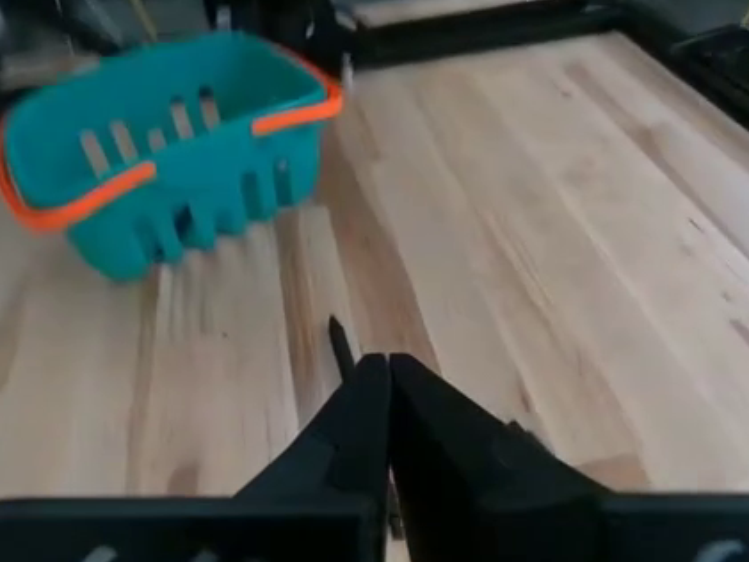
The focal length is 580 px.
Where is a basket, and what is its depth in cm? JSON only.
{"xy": [159, 152], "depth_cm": 34.7}
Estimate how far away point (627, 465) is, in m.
0.29
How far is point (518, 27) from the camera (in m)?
0.64
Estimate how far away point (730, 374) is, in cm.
32.5
